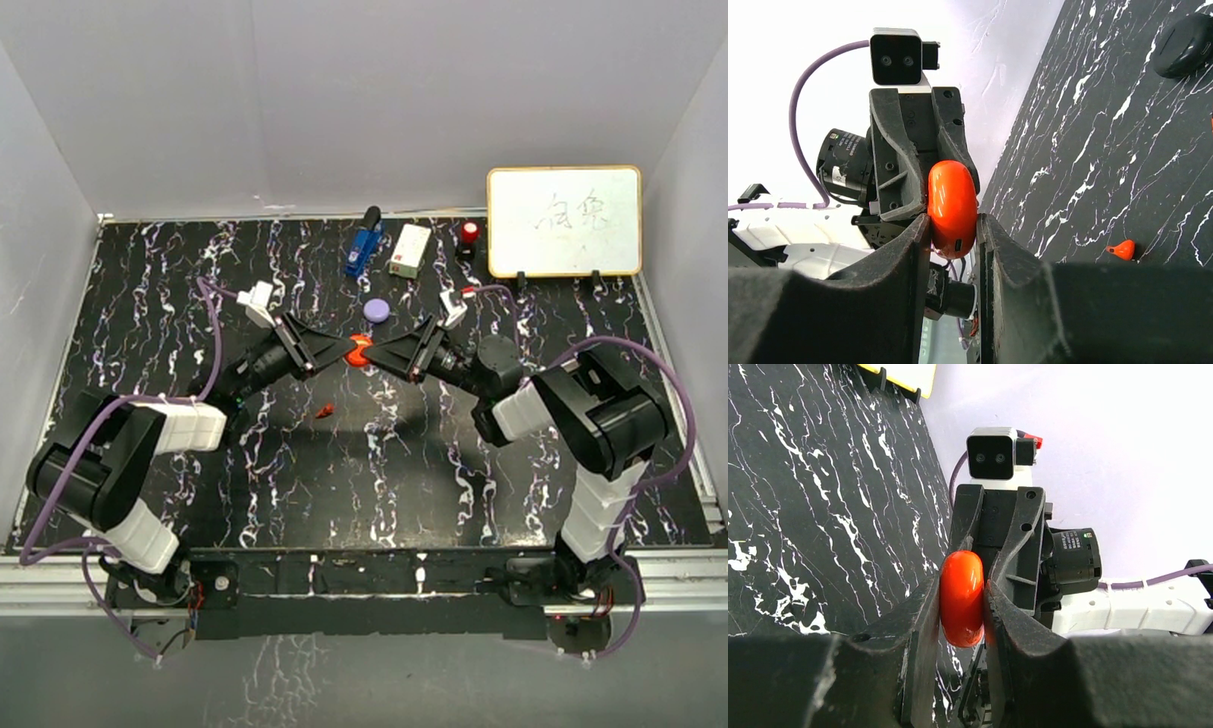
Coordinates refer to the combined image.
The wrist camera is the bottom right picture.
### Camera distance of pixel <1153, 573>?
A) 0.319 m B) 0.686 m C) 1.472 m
B)

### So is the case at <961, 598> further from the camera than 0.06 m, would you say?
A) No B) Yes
B)

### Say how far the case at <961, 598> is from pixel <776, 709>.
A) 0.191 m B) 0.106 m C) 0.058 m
B)

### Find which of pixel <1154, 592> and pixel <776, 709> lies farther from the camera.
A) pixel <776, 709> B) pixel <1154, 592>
B)

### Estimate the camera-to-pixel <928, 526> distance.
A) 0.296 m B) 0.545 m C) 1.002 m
B)

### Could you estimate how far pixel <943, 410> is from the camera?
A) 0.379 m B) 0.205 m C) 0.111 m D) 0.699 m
D)

